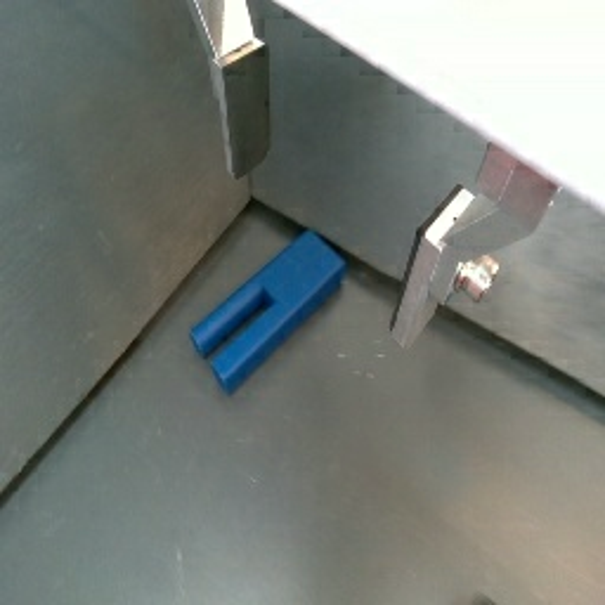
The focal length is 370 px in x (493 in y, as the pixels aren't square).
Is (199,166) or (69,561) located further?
(199,166)

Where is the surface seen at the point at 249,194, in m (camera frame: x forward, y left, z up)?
(0.289, 0.036, 0.064)

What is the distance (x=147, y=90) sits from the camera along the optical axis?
24.2 cm

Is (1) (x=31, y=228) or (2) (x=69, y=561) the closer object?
(2) (x=69, y=561)

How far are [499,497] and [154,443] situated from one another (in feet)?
0.608

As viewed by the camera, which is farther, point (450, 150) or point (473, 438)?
point (450, 150)

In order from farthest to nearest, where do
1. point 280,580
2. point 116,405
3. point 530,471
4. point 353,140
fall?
point 353,140 > point 116,405 > point 530,471 > point 280,580

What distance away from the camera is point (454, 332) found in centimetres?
23.9

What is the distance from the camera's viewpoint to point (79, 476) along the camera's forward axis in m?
0.197

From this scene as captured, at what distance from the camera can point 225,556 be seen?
0.584ft

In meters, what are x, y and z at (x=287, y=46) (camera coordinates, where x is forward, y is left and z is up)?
(0.276, 0.006, 0.146)

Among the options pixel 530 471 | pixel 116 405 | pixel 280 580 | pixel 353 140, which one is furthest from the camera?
pixel 353 140

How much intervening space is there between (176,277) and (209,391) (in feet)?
0.216

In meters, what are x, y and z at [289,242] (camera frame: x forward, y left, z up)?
(0.280, 0.004, 0.035)

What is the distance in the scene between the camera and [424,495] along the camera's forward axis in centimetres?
19.0

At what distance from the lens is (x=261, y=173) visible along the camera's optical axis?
0.941ft

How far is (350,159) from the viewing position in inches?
10.17

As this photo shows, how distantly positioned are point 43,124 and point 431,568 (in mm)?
268

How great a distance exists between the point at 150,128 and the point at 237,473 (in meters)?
0.173

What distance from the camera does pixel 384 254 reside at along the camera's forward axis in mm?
250

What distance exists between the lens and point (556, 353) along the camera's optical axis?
212 millimetres

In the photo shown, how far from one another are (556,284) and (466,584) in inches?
5.30
